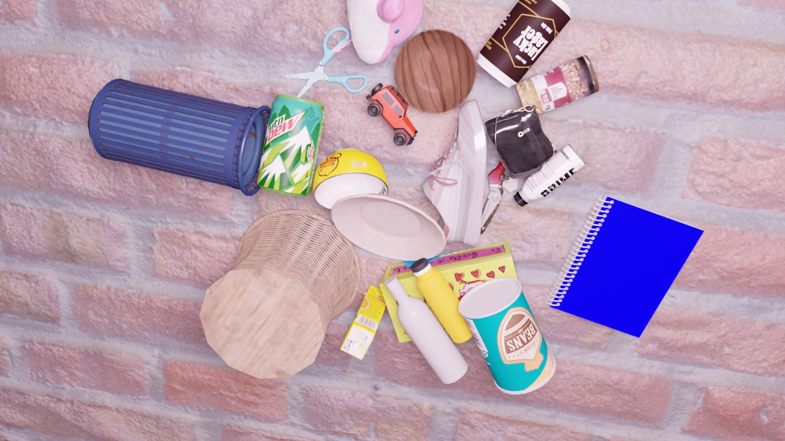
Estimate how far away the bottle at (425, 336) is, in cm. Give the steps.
Edge pixels: (387, 278), (459, 379)
True span ≈ 19.8 cm
Span in pixels = sqrt((459 - 387)^2 + (379 - 278)^2) = 124 px
Focal length ≈ 560 px
Depth = focal length * true span / span in pixels = 560 * 19.8 / 124 = 89.4 cm
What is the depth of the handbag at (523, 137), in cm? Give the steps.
Edge pixels: (506, 111), (535, 172)
True span ≈ 9.8 cm
Span in pixels = sqrt((535 - 506)^2 + (172 - 111)^2) = 68 px
Depth = focal length * true span / span in pixels = 560 * 9.8 / 68 = 80.7 cm
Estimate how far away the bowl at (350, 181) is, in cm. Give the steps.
Edge pixels: (312, 187), (383, 169)
True span ≈ 11.6 cm
Span in pixels = sqrt((383 - 312)^2 + (187 - 169)^2) = 73 px
Depth = focal length * true span / span in pixels = 560 * 11.6 / 73 = 89.0 cm
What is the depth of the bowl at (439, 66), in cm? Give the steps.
Edge pixels: (434, 29), (434, 113)
True span ≈ 12.4 cm
Span in pixels = 113 - 29 = 84 px
Depth = focal length * true span / span in pixels = 560 * 12.4 / 84 = 82.7 cm
